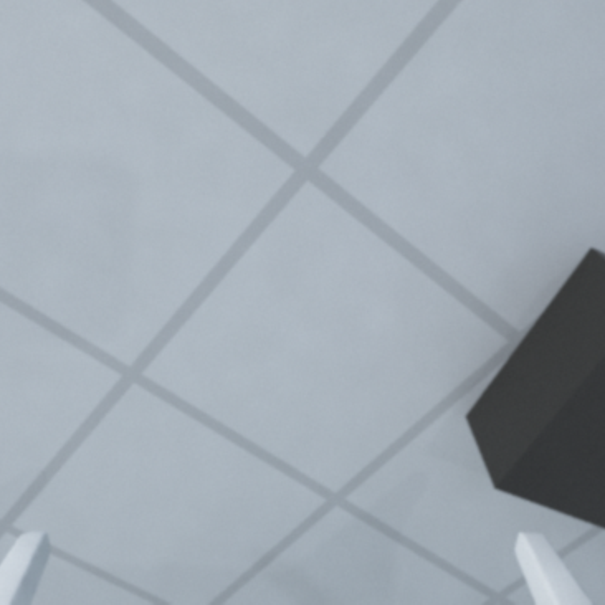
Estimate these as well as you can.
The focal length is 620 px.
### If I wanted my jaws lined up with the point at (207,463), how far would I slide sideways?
left by 1.8 centimeters

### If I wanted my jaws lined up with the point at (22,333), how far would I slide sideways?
left by 5.4 centimeters

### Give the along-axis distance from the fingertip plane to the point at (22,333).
3.1 centimeters

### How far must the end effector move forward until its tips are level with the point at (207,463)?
3.1 centimeters

